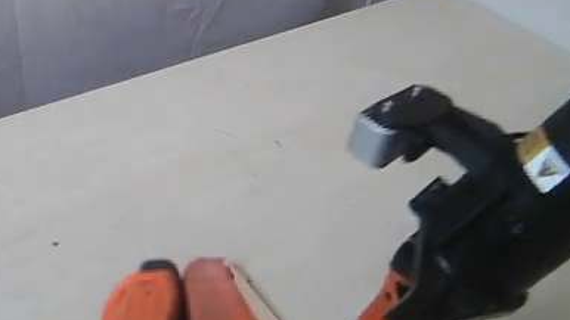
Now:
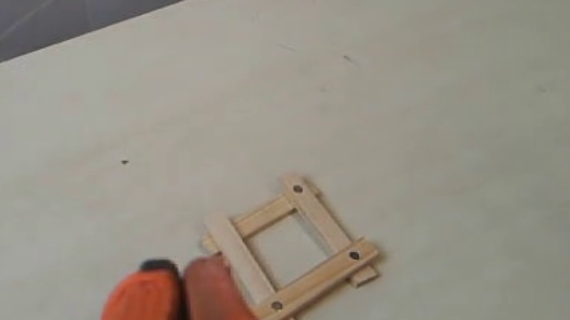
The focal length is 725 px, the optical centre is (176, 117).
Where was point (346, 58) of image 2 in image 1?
[278, 144]
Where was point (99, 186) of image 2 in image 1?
[29, 270]
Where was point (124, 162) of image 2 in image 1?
[55, 245]
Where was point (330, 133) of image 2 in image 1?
[261, 218]
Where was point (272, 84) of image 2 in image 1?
[206, 168]
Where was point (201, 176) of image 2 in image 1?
[134, 260]
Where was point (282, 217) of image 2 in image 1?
hidden
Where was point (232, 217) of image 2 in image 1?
hidden
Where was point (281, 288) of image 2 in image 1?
out of view
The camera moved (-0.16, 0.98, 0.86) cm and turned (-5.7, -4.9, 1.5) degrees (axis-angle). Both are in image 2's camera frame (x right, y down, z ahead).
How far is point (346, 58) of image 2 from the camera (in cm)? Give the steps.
Match in image 1: (278, 144)
Lens distortion: small
Without the rotation = (278, 144) rotated by (5.7, 4.9, -1.5) degrees = (342, 68)
Disparity in y = 68 - 58 = 10 px
Pixels from centre = 68 - 117 = -49 px
Depth = (focal length * move down - pixels from centre * move ahead) / disparity = (725 * 0.98 - (-49) * 0.86) / 10 = (710.5 - (-42.14)) / 10 = 752.64 / 10 = 75.3 cm
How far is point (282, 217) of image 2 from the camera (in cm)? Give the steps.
Match in image 1: hidden, so can't triangulate
Estimated depth ≈ 58.2 cm
